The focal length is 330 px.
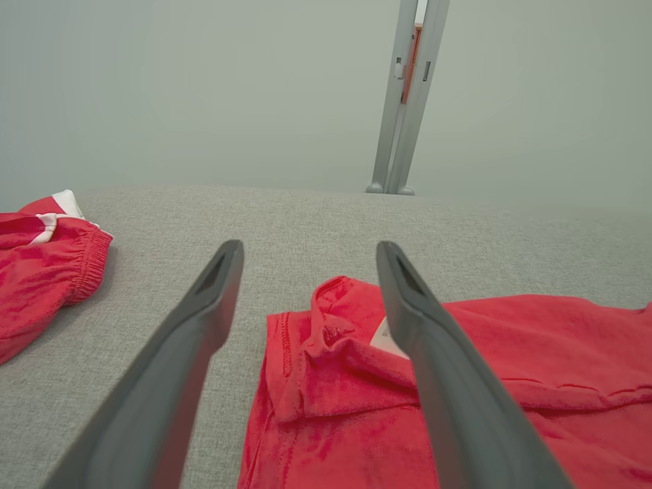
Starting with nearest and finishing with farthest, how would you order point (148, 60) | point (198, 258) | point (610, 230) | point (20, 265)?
point (20, 265)
point (198, 258)
point (610, 230)
point (148, 60)

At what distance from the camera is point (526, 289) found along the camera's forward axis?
0.298 m

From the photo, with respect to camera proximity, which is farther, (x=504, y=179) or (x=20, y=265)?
(x=504, y=179)

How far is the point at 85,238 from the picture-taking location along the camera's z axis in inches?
10.34

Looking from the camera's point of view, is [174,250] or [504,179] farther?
[504,179]

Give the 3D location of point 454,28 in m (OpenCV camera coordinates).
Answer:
(0.229, -0.385, 0.590)

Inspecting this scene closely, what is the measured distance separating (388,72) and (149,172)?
555 mm

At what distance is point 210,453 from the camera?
17.5 cm

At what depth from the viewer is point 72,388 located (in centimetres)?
19.3

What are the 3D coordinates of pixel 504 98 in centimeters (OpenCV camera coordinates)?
(34.7, -28.5, 66.2)

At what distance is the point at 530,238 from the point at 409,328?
0.353 meters

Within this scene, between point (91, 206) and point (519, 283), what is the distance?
461 mm

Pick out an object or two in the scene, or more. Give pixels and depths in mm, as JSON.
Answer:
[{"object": "garment", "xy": [545, 380], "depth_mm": 203}]

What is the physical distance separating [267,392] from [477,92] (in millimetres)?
680

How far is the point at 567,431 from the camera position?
0.642 ft

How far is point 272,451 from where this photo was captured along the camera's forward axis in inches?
6.72

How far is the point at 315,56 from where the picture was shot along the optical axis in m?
0.615

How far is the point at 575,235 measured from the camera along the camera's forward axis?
39.1 cm
